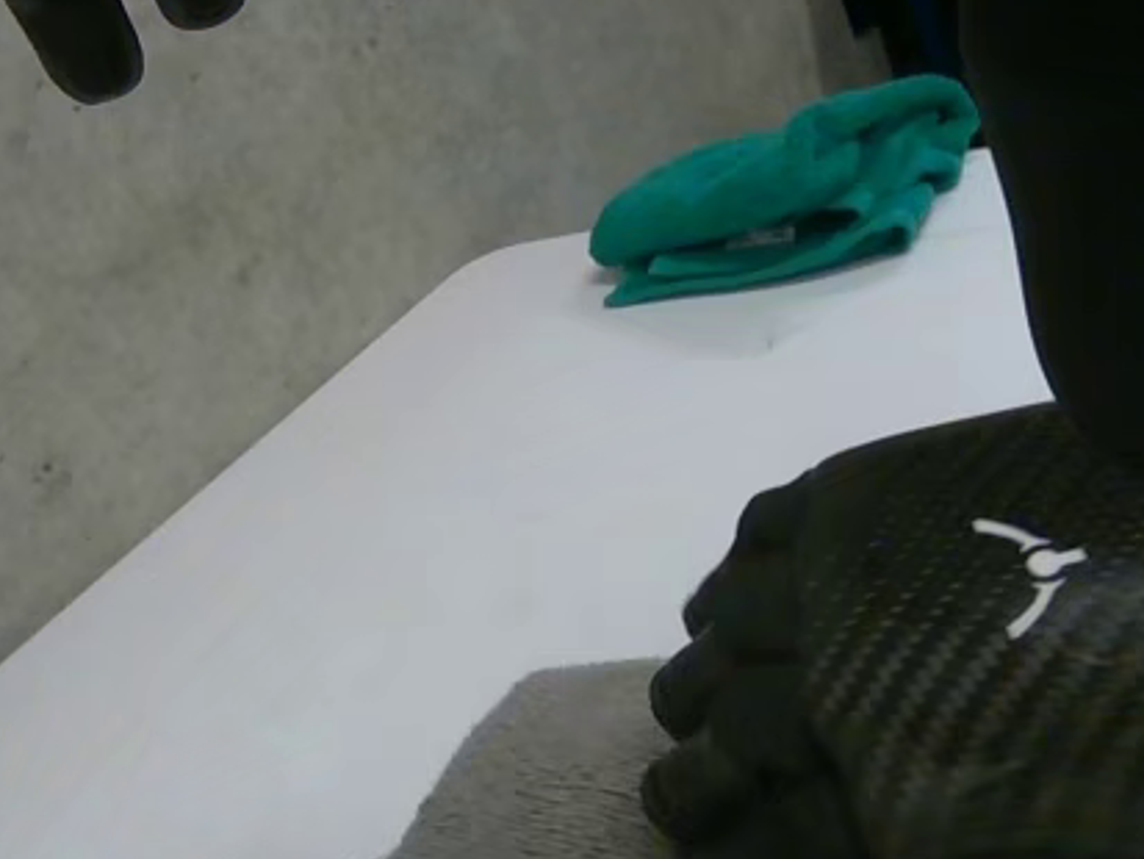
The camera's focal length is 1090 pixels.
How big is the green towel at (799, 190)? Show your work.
Actual size ≈ 24.6 cm
Edge pixels: (591, 242), (965, 149)
Size in the image = √((965 − 591)² + (242 − 149)²) = 385 px
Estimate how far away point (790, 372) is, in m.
0.553
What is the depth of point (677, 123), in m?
1.311
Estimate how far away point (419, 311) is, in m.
0.918
